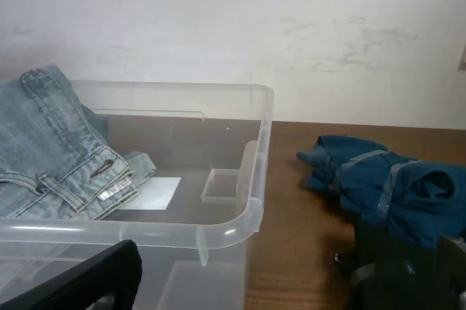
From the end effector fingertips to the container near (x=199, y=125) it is 33.7 cm.
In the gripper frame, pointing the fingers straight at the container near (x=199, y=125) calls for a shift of 11.1 cm to the left and 6.4 cm down.
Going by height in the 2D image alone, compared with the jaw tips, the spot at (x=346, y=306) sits lower.
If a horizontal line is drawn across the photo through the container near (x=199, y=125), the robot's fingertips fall below it.
